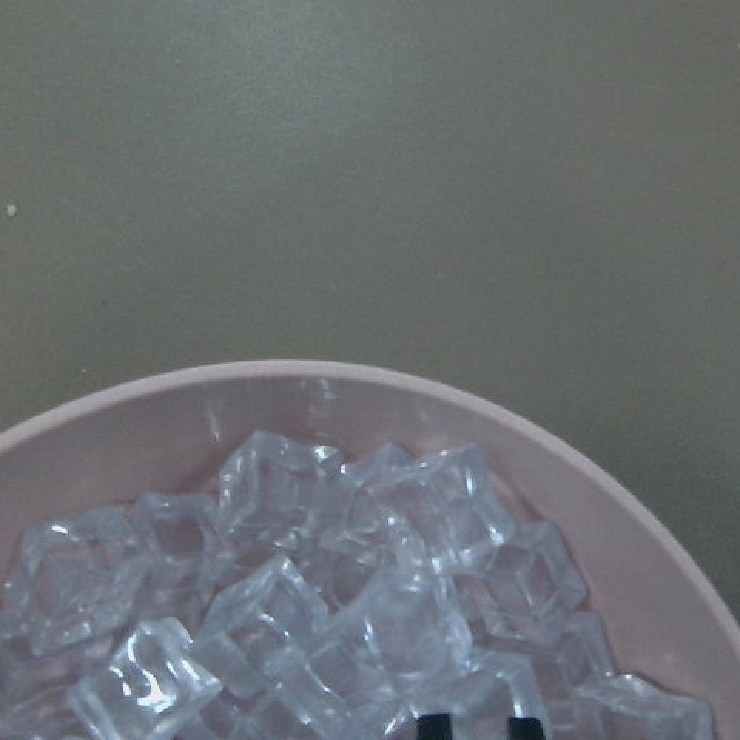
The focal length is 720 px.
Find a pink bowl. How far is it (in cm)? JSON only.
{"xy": [159, 432], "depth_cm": 15.3}
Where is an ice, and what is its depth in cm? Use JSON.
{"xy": [622, 708], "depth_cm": 16.1}
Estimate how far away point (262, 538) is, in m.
0.169
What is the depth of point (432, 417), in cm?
15.6
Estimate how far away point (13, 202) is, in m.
0.242
